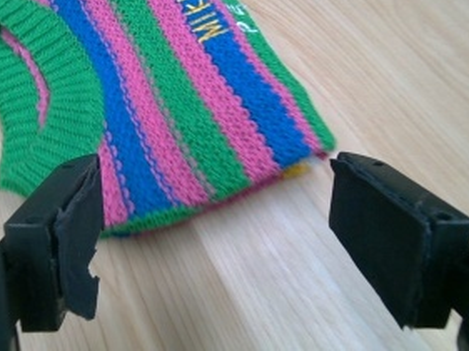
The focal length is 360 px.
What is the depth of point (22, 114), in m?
0.158
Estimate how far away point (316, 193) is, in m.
0.165
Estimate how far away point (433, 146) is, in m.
0.187
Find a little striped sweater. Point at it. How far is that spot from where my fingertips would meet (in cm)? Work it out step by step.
Where the fingertips would meet: pixel (215, 171), depth ≈ 11.2 cm
Little striped sweater: pixel (139, 77), depth ≈ 16.1 cm
Ahead = object depth - fingertip depth = 16.1 - 11.2 = 4.9 cm
Right of the fingertips ≈ -3.0 cm
Down from the fingertips ≈ -3.9 cm
Distance = √(ahead² + right² + down²) = √(4.9² + (-3.0)² + (-3.9)²) = 6.9 cm
